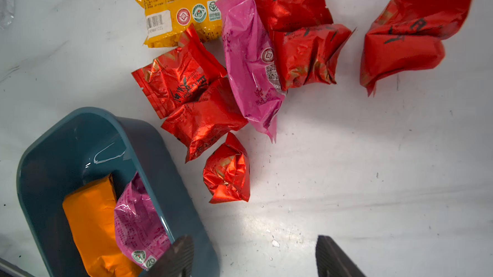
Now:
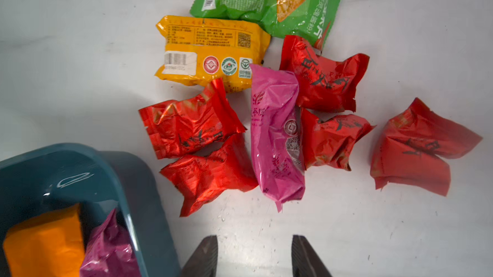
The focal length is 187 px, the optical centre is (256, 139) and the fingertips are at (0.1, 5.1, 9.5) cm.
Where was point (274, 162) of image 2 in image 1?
[257, 94]
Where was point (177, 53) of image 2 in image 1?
[154, 16]
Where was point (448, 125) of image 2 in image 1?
out of view
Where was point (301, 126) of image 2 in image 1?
[274, 48]
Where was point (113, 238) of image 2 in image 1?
[139, 188]
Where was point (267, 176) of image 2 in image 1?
[249, 104]
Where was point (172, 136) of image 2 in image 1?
[166, 93]
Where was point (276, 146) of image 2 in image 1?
[256, 78]
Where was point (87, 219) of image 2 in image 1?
[118, 183]
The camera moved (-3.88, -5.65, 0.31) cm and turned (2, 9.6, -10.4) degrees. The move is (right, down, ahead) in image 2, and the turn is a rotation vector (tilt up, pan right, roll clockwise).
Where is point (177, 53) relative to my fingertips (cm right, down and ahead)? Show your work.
Match in image 1: (154, 16)
Lens distortion: small
Corrected for the turn = (154, 16) rotated by (-2, -9.6, 10.4) degrees = (139, -7)
Parallax in y = -7 - 53 = -60 px
Pixels from centre = -7 - 139 = -146 px
Depth = (focal length * move down - pixels from centre * move ahead) / parallax = (187 * (-5.65) - (-146) * 0.31) / (-60) = (-1056.55 - (-45.26)) / (-60) = -1011.29 / (-60) = 16.9 cm
Right of the camera ≈ -7.1 cm
Down from the camera ≈ -7.2 cm
From the fingertips = (right, down, depth) - fingertips = (-7.1, -7.2, 16.9) - (0.1, 5.1, 9.5) = (-7.2, -12.3, 7.4) cm
Between the fingers? no
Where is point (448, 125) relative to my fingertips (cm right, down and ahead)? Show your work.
Match in image 1: out of view, so can't triangulate
Estimated depth ≈ 15.1 cm
Right of the camera = (x - centre x) * depth / focal length = (448 - 256) * 15.1 / 187 = 15.5 cm
Down from the camera = (y - centre y) * depth / focal length = (125 - 139) * 15.1 / 187 = -1.1 cm
From the fingertips = (right, down, depth) - fingertips = (15.5, -1.1, 15.1) - (0.1, 5.1, 9.5) = (15.4, -6.2, 5.6) cm
Between the fingers? no
